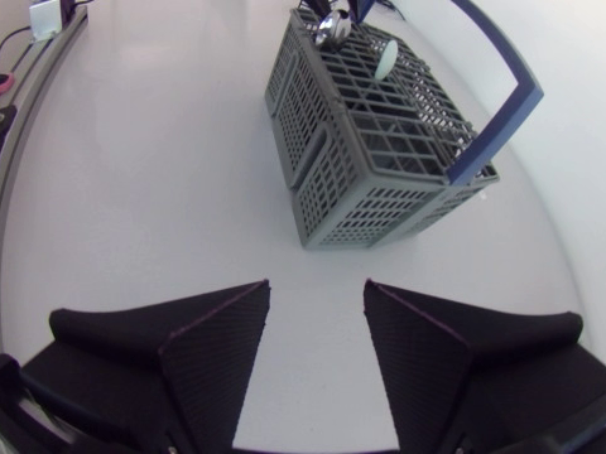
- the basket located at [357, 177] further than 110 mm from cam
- Yes
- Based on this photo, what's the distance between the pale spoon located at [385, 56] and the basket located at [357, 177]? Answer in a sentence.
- distance from the pale spoon located at [385, 56] to the basket located at [357, 177] is roughly 109 mm
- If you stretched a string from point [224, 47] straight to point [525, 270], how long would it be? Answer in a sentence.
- Measured in 3D, the distance from point [224, 47] to point [525, 270] is 580 mm.
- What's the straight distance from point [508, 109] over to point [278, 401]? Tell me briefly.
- From point [508, 109] to point [278, 401] it is 249 mm.
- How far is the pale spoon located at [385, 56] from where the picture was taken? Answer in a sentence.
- Along the camera's viewing axis, the pale spoon located at [385, 56] is 187 mm out.
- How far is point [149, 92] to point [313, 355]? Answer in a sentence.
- Measured in 3D, the distance from point [149, 92] to point [313, 355] is 323 mm.
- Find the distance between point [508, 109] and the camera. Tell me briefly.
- In camera coordinates, point [508, 109] has a depth of 123 mm.
